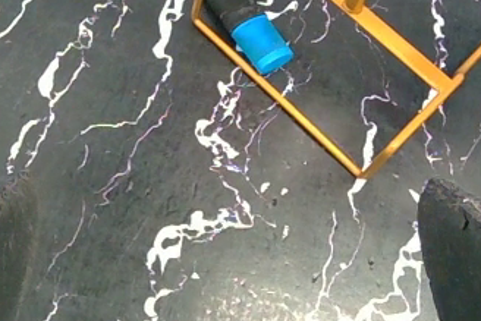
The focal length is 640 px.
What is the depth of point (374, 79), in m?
0.409
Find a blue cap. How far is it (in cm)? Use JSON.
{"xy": [258, 41], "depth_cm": 39.3}
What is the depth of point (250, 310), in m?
0.339
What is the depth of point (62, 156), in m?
0.364
